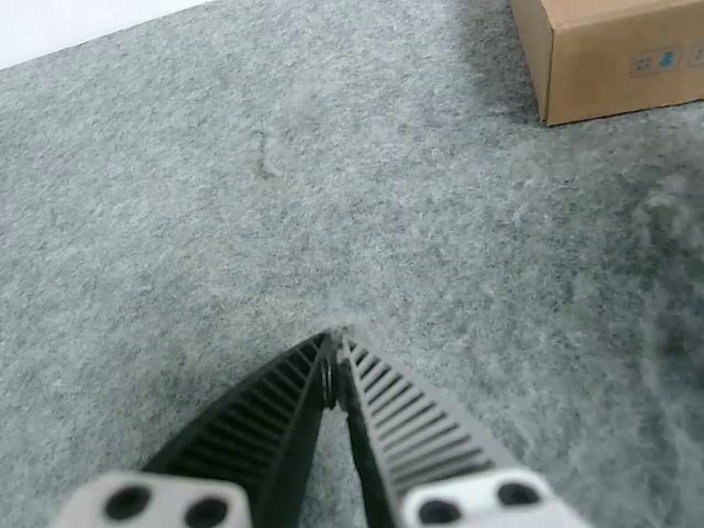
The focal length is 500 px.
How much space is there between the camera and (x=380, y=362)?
11.5cm

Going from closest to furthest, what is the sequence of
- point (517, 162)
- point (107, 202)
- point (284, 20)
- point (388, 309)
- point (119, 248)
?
point (388, 309), point (517, 162), point (119, 248), point (107, 202), point (284, 20)

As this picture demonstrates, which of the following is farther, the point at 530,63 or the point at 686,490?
the point at 530,63

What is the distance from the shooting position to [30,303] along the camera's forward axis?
26.8cm

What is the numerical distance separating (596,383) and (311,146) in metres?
0.184

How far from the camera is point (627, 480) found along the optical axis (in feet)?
0.505

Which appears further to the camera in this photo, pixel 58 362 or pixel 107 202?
pixel 107 202

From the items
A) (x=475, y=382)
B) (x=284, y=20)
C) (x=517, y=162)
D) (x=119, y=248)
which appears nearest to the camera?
(x=475, y=382)

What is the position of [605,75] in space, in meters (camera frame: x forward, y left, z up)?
(0.213, -0.108, 0.080)

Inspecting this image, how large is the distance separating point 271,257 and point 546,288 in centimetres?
12.5

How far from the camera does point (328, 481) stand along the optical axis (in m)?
0.177

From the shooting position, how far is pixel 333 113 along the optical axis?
28.8 cm

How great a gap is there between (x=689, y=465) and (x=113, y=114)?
1.229 ft

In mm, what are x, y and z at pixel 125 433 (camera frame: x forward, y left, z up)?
(209, 95, -72)

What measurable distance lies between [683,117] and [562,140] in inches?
2.03

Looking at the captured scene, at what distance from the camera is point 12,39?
0.423m

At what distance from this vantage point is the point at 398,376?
109 mm

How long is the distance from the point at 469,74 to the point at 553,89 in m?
0.067

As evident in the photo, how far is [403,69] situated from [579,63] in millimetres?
111

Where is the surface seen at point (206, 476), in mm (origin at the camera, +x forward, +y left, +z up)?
(82, 24, -35)

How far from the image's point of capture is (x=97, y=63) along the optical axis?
0.400m

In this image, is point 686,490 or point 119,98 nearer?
point 686,490

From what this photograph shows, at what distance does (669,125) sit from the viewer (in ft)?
0.726
